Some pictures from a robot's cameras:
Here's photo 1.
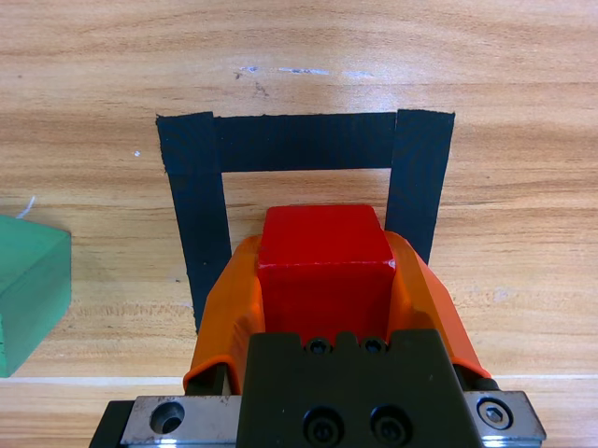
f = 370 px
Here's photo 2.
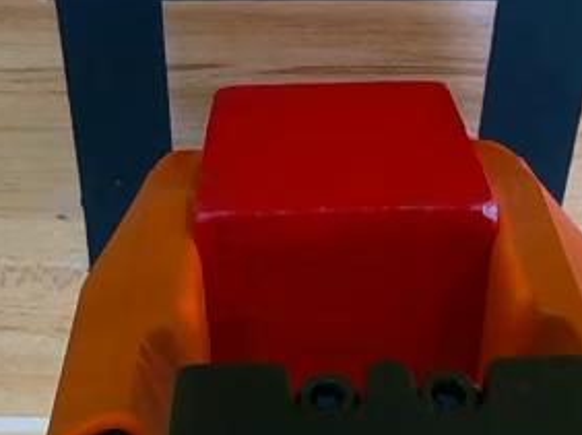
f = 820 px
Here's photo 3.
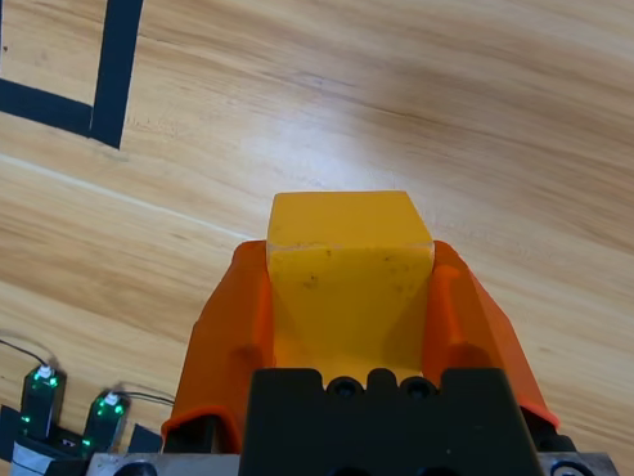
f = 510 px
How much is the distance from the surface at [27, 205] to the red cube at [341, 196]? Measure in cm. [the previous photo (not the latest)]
Just about 8.7 centimetres.
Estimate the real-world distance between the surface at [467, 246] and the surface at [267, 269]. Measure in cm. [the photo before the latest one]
Best guess: 2.8 centimetres.
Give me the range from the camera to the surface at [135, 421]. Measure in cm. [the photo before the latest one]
Roughly 9.3 centimetres from the viewpoint.
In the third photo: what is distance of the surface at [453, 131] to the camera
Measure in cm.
Its depth is about 26.9 centimetres.
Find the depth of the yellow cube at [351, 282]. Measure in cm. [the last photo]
The camera is 12.9 centimetres from the yellow cube at [351, 282].
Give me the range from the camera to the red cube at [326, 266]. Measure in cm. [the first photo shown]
Looks like 11.0 centimetres.
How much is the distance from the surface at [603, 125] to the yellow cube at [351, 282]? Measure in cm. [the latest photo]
20.1 centimetres
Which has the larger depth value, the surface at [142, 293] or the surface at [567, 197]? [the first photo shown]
Looks like the surface at [142, 293].
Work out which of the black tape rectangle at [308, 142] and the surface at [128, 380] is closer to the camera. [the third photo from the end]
The black tape rectangle at [308, 142] is closer to the camera.
